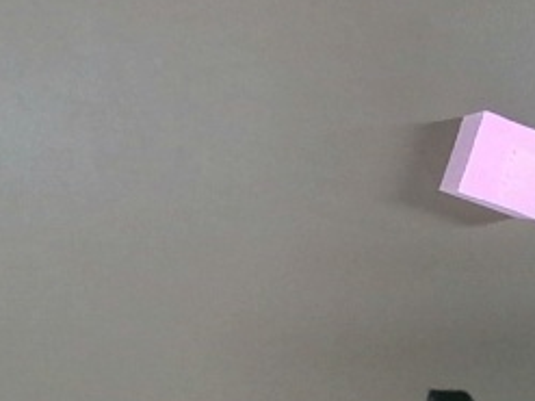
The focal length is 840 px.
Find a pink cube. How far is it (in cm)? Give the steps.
Position in the image: (505, 165)
Opposite edges: (490, 207), (518, 124)
Size in pixels = √((518 - 490)² + (207 - 124)²) = 88 px
Real size ≈ 6.1 cm
Depth = focal length · real size / size in pixels = 840 · 6.1 / 88 = 58.2 cm
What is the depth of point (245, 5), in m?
0.659
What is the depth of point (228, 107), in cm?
65.4
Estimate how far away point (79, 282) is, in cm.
65.0
